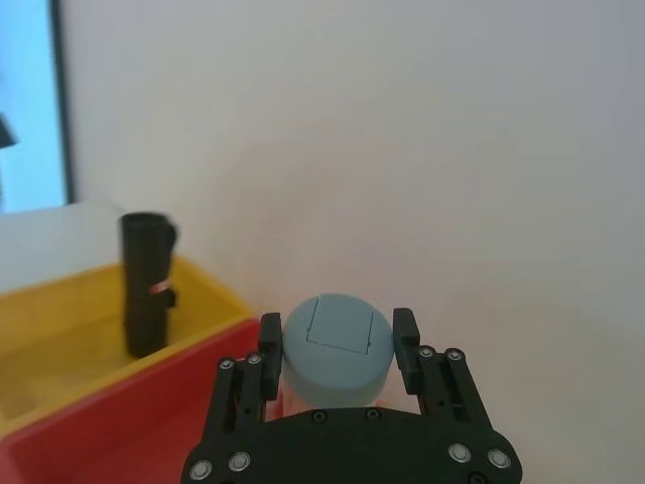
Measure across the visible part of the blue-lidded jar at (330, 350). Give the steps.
Actual size: about 4.4 cm
Edge pixels: (285, 352), (393, 348)
Size in pixels = sqrt((393 - 285)^2 + (352 - 348)^2) = 108 px
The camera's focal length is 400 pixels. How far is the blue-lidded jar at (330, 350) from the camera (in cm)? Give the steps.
Distance from the camera = focal length * actual size / size in pixels = 400 * 4.4 / 108 = 16.3 cm
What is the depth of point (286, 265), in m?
0.483
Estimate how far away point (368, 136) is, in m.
0.343
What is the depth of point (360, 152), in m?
0.353
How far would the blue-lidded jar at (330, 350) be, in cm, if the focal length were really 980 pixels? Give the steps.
Distance from the camera = focal length * actual size / size in pixels = 980 * 4.4 / 108 = 39.9 cm
